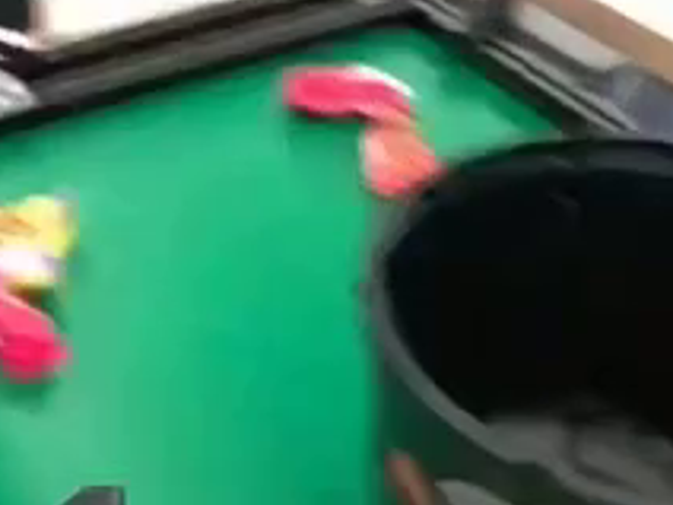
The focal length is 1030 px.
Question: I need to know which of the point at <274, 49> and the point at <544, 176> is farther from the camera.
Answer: The point at <274, 49>

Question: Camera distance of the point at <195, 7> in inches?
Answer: Roughly 28.9 inches

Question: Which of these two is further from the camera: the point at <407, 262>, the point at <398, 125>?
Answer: The point at <398, 125>

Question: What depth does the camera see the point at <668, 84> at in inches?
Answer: Roughly 27.9 inches

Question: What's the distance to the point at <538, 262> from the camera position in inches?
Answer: Roughly 15.9 inches

